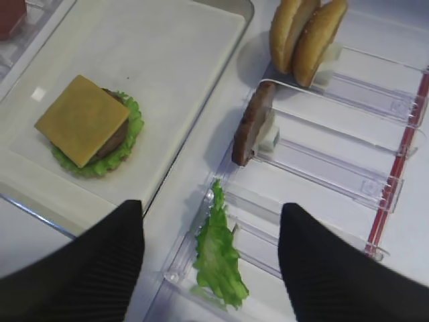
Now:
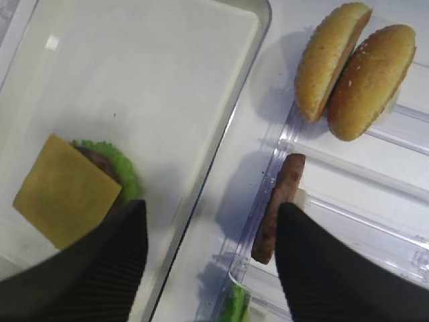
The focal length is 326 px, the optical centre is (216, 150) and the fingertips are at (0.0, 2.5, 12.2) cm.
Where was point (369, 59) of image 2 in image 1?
[318, 15]
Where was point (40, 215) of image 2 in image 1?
[57, 132]
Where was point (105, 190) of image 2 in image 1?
[116, 114]
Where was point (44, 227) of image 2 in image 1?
[59, 141]
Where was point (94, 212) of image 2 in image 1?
[105, 130]
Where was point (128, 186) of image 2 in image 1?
[134, 120]
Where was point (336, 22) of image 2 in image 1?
out of view
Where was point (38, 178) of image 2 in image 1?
[61, 105]
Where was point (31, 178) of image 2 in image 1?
[55, 105]
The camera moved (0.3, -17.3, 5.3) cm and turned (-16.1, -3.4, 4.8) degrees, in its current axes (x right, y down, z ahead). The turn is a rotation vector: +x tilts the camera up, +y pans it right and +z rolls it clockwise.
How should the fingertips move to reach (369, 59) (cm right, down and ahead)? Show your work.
In image 1: (318, 15)
Lens distortion: small
Without the rotation = (318, 15) rotated by (16.1, 3.4, -4.8) degrees = (343, -127)
Disparity in y = -127 - 59 = -186 px
Pixels from centre = -127 - 150 = -277 px
Depth = (focal length * move down - pixels from centre * move ahead) / disparity = (326 * (-17.3) - (-277) * 5.3) / (-186) = (-5639.8 - (-1468.1)) / (-186) = -4171.7 / (-186) = 22.4 cm
Right of the camera = (x - centre x) * depth / focal length = (369 - 216) * 22.4 / 326 = 10.5 cm
Down from the camera = (y - centre y) * depth / focal length = (59 - 150) * 22.4 / 326 = -6.3 cm
From the fingertips = (right, down, depth) - fingertips = (10.5, -6.3, 22.4) - (0.0, 2.5, 12.2) = (10.5, -8.8, 10.2) cm
Between the fingers? no
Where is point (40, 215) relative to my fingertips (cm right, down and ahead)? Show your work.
In image 1: (57, 132)
Lens distortion: small
Without the rotation = (57, 132) rotated by (16.1, 3.4, -4.8) degrees = (68, 51)
Disparity in y = 51 - 215 = -164 px
Pixels from centre = 51 - 150 = -99 px
Depth = (focal length * move down - pixels from centre * move ahead) / disparity = (326 * (-17.3) - (-99) * 5.3) / (-164) = (-5639.8 - (-524.7)) / (-164) = -5115.1 / (-164) = 31.2 cm
Right of the camera ≈ -16.6 cm
Down from the camera ≈ 6.1 cm
From the fingertips = (right, down, depth) - fingertips = (-16.6, 6.1, 31.2) - (0.0, 2.5, 12.2) = (-16.6, 3.6, 19.0) cm
Between the fingers? no
